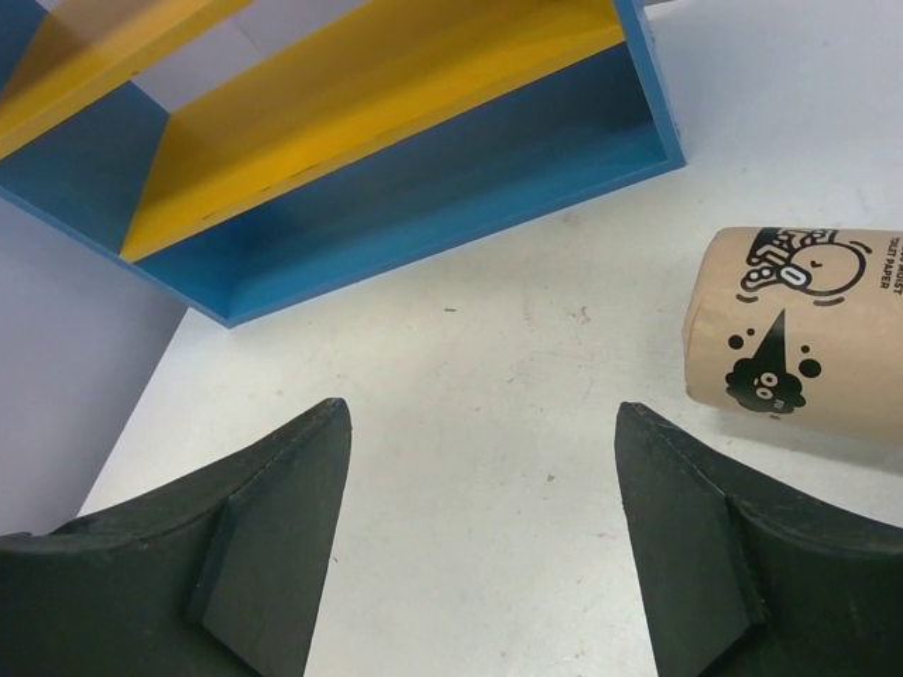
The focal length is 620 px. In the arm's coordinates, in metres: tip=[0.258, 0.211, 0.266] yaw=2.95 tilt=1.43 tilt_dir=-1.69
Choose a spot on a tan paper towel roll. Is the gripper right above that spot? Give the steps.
Tan paper towel roll: at (820, 318)
Where the gripper would land: (701, 578)
Offset right in the image ≈ 0.092 m
Offset up in the image ≈ 0.095 m
Image right, in the arm's axes = (cos(yaw), sin(yaw)) = (cos(2.95), sin(2.95)) = (-0.982, 0.190)
Image up, in the arm's axes = (-sin(yaw), cos(yaw)) = (-0.190, -0.982)
Move = offset right * image right + offset up * image up = 0.092 * (-0.982, 0.190) + 0.095 * (-0.190, -0.982) = (-0.108, -0.076) m
Goal = tip + move = (0.258, 0.211) + (-0.108, -0.076) = (0.150, 0.135) m
Length of the move = sqrt((-0.108)^2 + (-0.076)^2) = 0.132 m
Lined up (within 0.02 m)? 0.132 >= 0.02, so no
